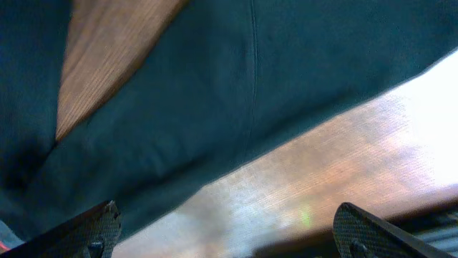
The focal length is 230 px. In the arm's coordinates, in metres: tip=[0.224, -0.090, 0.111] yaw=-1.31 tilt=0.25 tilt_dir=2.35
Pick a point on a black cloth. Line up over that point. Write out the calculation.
Black cloth: at (260, 65)
Spot straight below the gripper: (258, 97)
Error right in the picture: about 0.000 m
Error up in the picture: about 0.027 m
Picture right, in the arm's axes = (cos(yaw), sin(yaw)) = (cos(-1.31), sin(-1.31)) = (0.258, -0.966)
Picture up, in the arm's axes = (-sin(yaw), cos(yaw)) = (0.966, 0.258)
Move = error right * picture right + error up * picture up = 0.000 * (0.258, -0.966) + 0.027 * (0.966, 0.258) = (0.026, 0.007) m
New position = tip + move = (0.224, -0.090) + (0.026, 0.007) = (0.250, -0.083) m
Length of the move = sqrt(0.026^2 + 0.007^2) = 0.027 m
Lined up before moving (within 0.02 m)? 0.027 >= 0.02, so no
